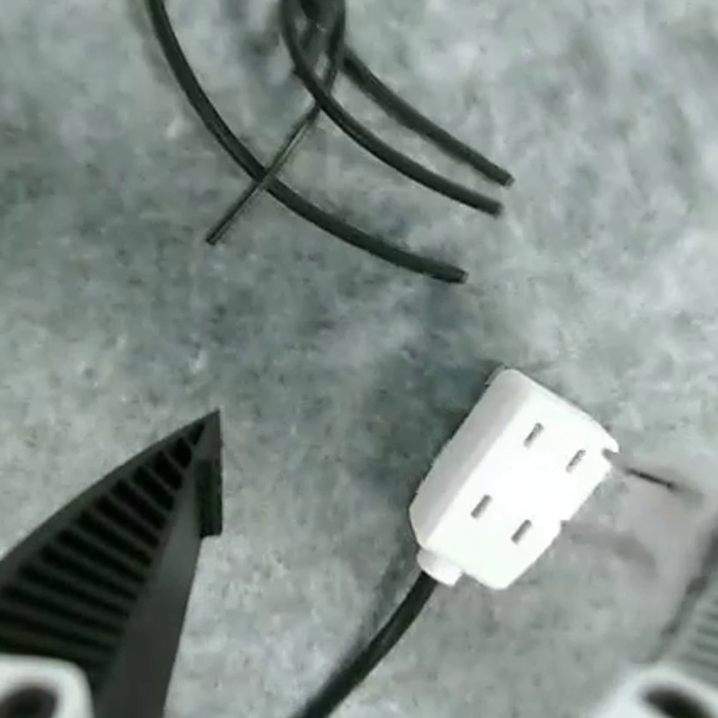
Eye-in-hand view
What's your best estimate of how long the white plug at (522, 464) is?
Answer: It comes to about 2.2 in.
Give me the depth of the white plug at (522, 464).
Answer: I'd estimate 7.2 in.
